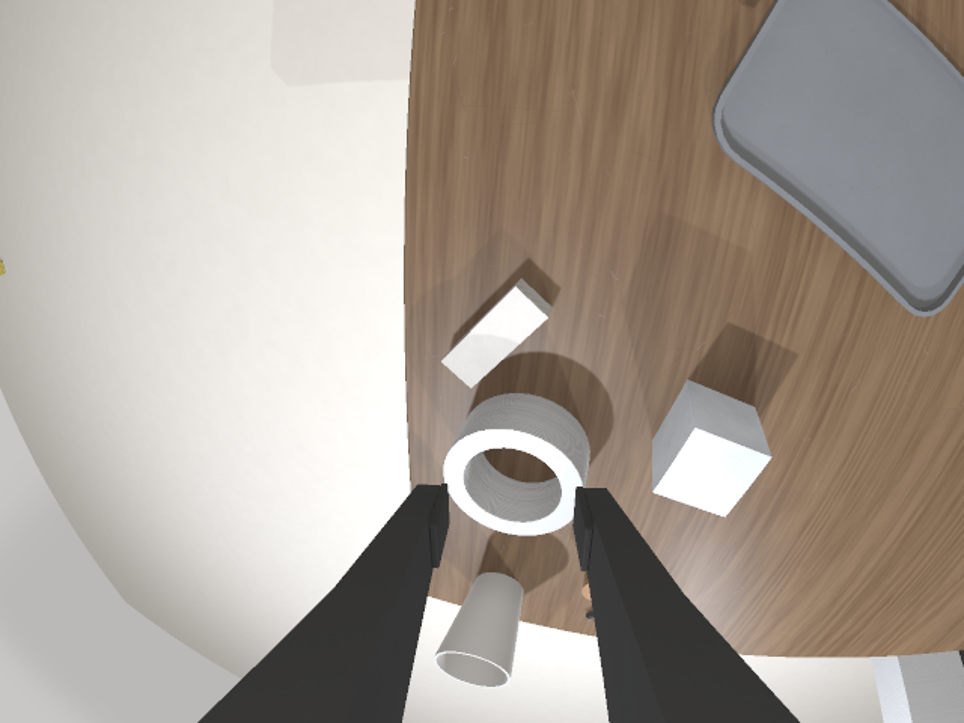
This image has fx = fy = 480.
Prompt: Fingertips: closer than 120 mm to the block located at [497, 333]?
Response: no

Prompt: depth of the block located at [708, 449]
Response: 281 mm

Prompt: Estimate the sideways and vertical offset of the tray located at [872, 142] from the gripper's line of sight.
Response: right 224 mm, up 153 mm

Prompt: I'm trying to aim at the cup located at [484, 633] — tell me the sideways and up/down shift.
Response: left 27 mm, down 276 mm

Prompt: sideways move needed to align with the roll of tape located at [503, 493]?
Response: left 8 mm

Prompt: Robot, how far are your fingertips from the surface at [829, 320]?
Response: 275 mm

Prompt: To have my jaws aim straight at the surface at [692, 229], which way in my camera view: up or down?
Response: up

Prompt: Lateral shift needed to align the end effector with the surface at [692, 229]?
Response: right 112 mm

